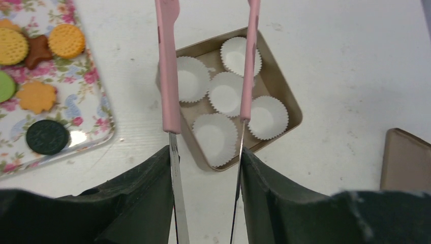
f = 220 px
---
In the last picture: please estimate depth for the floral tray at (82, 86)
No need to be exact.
32 centimeters
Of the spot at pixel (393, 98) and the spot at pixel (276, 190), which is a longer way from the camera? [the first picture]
the spot at pixel (393, 98)
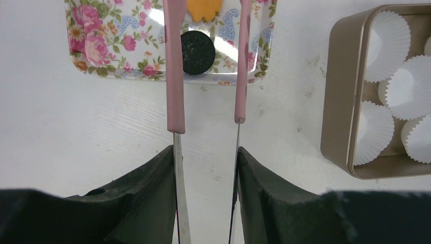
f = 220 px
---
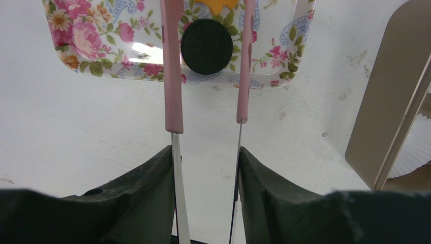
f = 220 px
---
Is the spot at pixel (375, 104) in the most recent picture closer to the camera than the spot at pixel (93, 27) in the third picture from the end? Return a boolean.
true
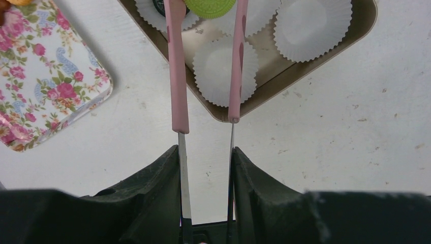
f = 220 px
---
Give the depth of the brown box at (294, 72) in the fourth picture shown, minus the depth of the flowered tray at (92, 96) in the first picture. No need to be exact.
-7 centimeters
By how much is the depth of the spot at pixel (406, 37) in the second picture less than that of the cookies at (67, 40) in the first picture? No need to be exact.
6 centimeters
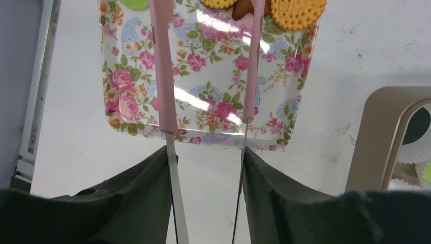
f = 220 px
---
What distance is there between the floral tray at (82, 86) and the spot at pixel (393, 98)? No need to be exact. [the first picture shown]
66 centimeters
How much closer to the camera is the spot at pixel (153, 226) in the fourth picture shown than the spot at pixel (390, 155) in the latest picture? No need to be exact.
13 centimeters
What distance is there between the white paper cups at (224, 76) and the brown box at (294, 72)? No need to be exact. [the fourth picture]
8 centimeters
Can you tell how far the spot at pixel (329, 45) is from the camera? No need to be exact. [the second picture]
26 centimeters
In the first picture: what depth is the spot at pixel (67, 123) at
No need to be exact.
30 centimeters
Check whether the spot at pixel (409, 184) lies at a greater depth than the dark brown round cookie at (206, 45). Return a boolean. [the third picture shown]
true
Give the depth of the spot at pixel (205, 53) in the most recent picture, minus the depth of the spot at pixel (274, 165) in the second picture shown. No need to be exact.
-7 centimeters
